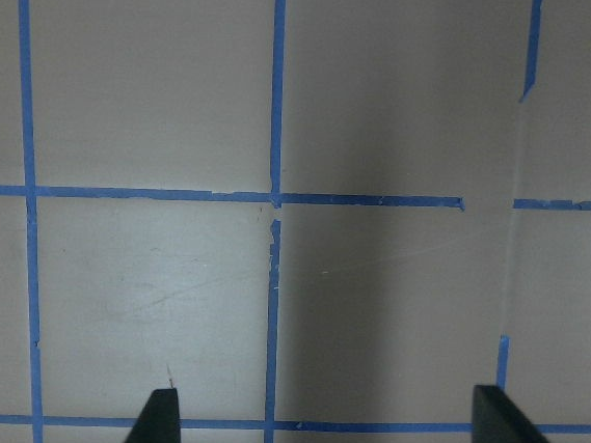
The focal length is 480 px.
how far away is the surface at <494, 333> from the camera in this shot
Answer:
Roughly 49.7 centimeters
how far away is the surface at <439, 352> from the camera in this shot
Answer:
Roughly 49.8 centimeters
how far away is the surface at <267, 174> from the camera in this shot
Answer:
Roughly 46.9 centimeters
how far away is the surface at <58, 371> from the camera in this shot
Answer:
Roughly 48.8 centimeters
